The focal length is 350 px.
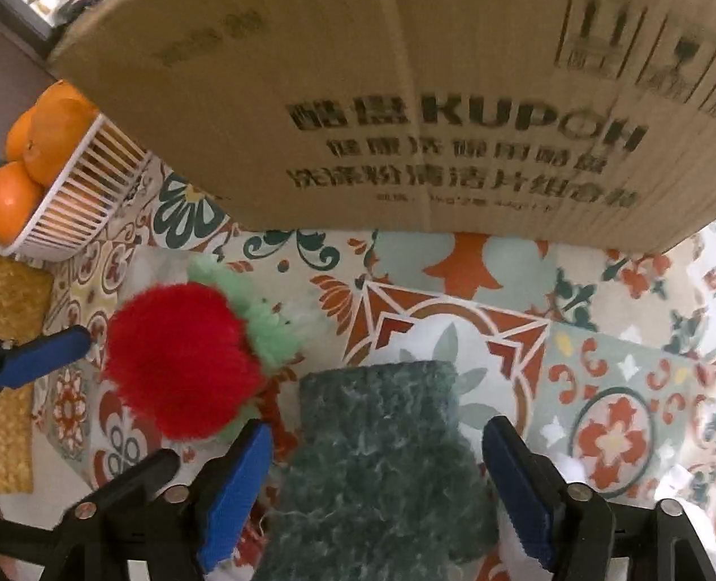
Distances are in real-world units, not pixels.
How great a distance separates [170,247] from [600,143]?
24.1 cm

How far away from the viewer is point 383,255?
173mm

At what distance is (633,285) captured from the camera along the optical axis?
0.446ft

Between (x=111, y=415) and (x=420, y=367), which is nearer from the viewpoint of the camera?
(x=420, y=367)

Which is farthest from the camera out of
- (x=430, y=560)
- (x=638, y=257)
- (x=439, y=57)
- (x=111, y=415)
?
(x=111, y=415)

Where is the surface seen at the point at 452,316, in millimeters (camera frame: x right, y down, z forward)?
(43, 11, 155)

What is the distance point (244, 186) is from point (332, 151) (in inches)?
1.90

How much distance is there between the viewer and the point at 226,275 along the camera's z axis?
0.163 m

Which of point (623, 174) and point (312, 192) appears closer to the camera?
point (623, 174)

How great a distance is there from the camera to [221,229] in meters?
0.206

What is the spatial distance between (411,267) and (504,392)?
7.3 cm

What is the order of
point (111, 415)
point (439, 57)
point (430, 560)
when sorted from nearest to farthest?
point (439, 57) < point (430, 560) < point (111, 415)

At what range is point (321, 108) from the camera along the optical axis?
0.089 metres

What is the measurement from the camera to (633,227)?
0.113 m

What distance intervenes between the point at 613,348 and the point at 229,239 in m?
0.218

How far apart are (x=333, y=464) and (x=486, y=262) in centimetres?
11.4

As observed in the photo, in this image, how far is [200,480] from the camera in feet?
0.256

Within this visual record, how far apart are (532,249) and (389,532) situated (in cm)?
14.3

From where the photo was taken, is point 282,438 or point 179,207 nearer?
point 282,438

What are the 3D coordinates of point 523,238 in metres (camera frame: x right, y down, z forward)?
(0.078, -0.026, 0.152)

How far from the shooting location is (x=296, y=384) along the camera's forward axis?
16.4cm

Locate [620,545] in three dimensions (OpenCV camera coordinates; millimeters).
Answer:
(65, 61, 50)

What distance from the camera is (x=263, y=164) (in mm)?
121
